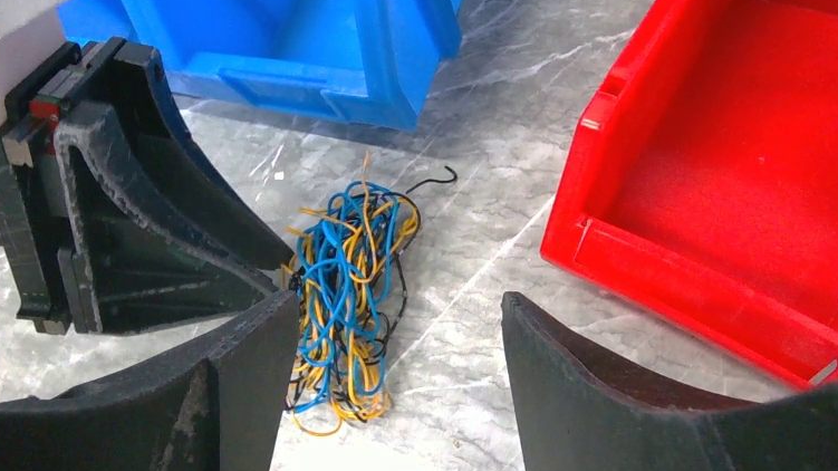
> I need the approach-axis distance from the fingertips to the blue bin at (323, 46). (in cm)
roughly 22 cm
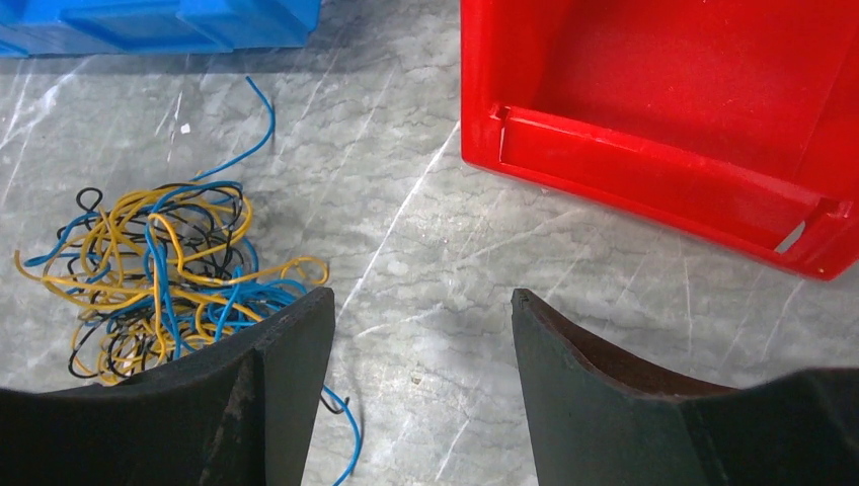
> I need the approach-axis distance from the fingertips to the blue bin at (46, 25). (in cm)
roughly 13 cm
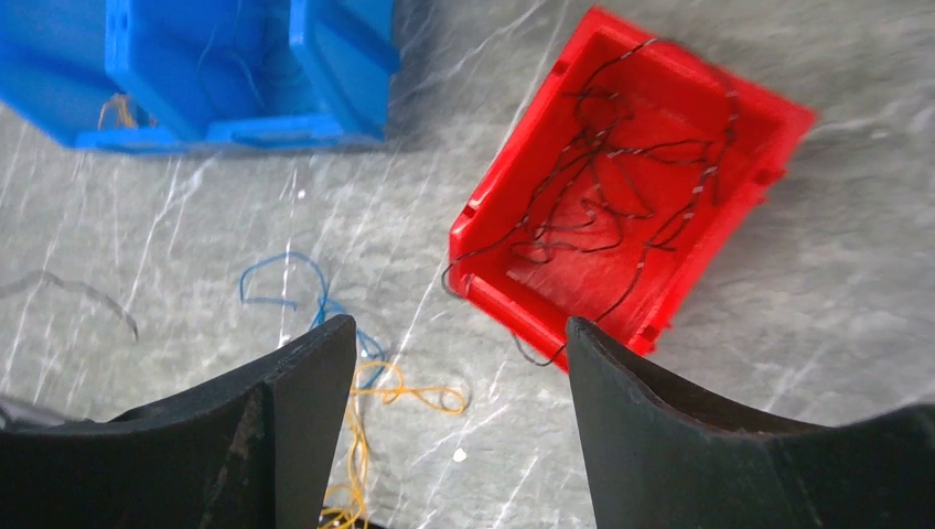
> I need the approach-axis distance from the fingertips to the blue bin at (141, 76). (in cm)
roughly 22 cm
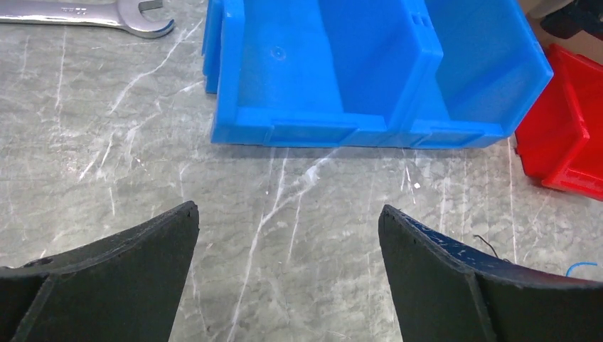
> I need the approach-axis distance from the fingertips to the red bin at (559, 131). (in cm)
roughly 19 cm
